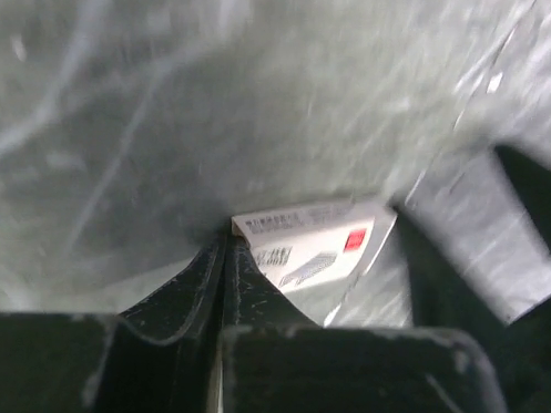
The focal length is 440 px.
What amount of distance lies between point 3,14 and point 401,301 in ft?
0.85

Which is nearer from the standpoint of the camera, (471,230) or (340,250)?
(340,250)

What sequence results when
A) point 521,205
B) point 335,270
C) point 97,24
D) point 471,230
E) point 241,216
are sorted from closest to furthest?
1. point 97,24
2. point 241,216
3. point 335,270
4. point 521,205
5. point 471,230

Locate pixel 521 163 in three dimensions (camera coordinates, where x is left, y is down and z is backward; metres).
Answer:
(-0.105, -0.019, -0.191)

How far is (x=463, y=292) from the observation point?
164mm

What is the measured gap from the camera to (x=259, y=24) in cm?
10.5

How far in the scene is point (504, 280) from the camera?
36.3 cm

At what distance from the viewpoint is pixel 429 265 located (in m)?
0.17

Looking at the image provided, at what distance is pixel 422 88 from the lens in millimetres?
153

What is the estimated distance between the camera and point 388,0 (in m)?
0.12

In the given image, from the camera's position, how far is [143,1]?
8.8 centimetres

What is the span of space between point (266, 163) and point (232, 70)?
3.6cm

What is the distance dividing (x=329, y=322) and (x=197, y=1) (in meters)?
0.19

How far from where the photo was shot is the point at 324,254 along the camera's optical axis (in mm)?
164

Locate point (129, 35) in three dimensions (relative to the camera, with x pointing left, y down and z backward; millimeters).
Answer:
(32, -37, -91)

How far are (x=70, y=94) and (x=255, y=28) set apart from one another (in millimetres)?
47

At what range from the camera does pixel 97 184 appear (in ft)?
0.36

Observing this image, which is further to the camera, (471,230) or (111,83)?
(471,230)

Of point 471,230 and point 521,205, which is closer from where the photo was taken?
point 521,205

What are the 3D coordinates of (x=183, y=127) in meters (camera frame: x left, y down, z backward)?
(0.024, -0.021, -0.113)

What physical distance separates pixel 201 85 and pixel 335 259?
9.1 cm

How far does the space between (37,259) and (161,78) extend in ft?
0.20

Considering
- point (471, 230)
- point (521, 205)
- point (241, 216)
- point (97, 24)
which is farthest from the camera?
point (471, 230)
